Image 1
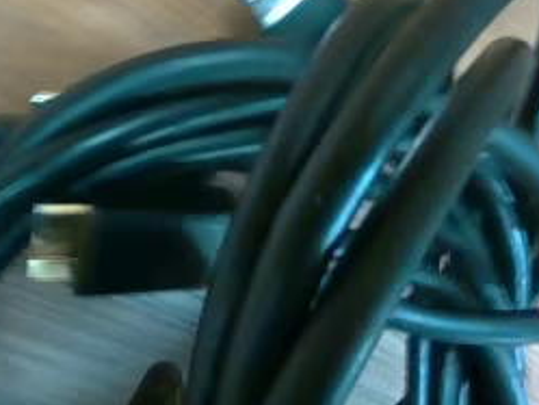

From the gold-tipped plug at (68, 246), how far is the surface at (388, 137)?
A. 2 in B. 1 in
A
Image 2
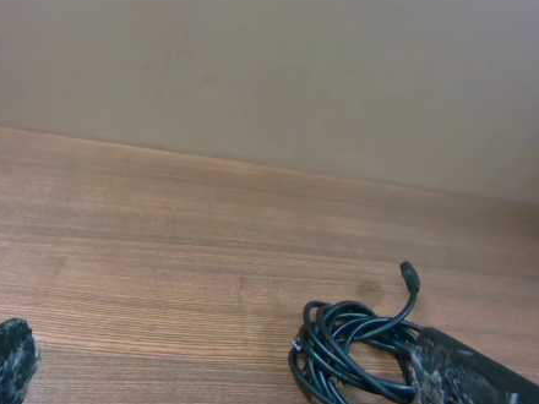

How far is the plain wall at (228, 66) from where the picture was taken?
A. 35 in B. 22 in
B
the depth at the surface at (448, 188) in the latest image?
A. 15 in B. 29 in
B
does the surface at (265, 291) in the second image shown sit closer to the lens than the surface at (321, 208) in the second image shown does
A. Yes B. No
A
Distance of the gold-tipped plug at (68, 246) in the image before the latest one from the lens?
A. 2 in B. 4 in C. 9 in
B
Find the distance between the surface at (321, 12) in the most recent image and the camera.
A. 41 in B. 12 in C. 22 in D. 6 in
C
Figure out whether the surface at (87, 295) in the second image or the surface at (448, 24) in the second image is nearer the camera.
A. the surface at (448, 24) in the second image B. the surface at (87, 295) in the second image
B
